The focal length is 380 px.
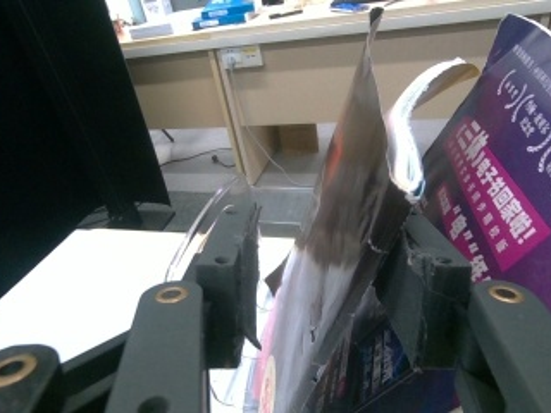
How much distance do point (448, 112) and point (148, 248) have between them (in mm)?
1290

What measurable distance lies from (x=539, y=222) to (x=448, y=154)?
0.11 m

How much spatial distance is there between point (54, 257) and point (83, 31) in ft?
3.22

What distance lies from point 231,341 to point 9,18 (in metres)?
1.52

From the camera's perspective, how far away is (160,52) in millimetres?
1571

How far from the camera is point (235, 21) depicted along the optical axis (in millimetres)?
1542

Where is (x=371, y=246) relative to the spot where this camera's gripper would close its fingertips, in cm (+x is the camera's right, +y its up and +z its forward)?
(0.9, -0.2, -3.2)

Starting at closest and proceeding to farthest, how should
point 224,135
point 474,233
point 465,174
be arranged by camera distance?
1. point 474,233
2. point 465,174
3. point 224,135

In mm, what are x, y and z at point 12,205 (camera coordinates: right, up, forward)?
(-901, 3, 1297)

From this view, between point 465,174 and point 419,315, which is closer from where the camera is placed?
point 419,315

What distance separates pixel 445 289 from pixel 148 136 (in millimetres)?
1457

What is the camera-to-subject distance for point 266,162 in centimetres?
192.9

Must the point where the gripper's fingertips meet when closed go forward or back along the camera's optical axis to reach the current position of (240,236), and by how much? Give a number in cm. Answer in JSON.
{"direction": "back", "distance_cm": 2.7}

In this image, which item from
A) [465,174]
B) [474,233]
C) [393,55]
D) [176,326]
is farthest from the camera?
[393,55]

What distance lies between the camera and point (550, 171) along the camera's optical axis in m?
0.13

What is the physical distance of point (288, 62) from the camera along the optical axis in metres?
1.45

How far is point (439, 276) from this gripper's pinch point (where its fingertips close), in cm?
4.7

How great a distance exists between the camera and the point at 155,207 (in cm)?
173.6

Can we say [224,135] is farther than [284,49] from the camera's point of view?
Yes

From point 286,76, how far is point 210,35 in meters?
0.34

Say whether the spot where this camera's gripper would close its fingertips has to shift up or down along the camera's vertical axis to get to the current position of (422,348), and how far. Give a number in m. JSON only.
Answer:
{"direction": "down", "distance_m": 0.022}

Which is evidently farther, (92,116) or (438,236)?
(92,116)

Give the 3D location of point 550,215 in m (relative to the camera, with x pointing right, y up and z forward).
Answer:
(0.093, -0.003, 0.124)

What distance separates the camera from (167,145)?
2.43 metres

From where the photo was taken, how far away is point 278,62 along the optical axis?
1.47 metres

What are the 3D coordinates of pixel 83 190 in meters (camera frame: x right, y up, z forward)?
(-0.785, 0.067, 1.545)

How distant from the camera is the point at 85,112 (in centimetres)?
137.7
